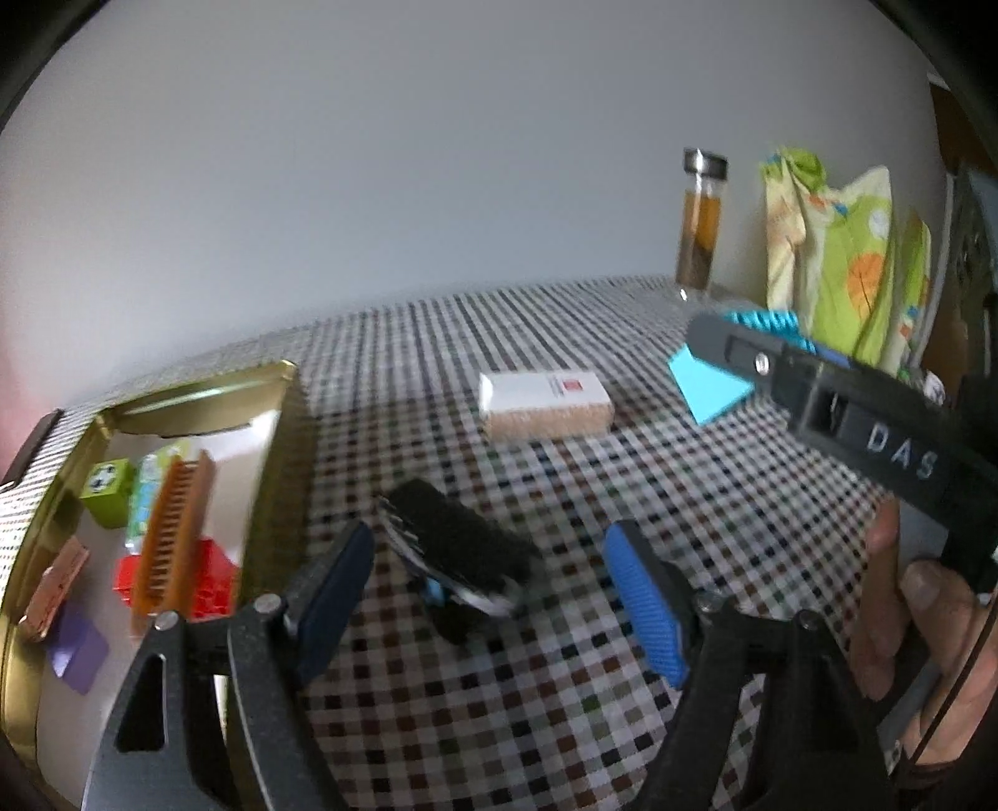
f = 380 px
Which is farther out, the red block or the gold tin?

gold tin

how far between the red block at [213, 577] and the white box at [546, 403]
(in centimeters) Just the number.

19.3

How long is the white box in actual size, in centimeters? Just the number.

8.0

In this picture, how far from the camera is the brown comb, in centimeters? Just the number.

10.9

